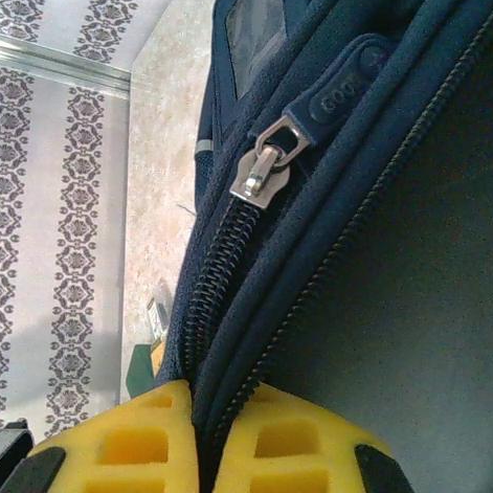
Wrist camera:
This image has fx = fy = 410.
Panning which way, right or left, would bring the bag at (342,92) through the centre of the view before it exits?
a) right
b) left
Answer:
a)
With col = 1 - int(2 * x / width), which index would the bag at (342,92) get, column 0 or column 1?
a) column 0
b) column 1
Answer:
a)
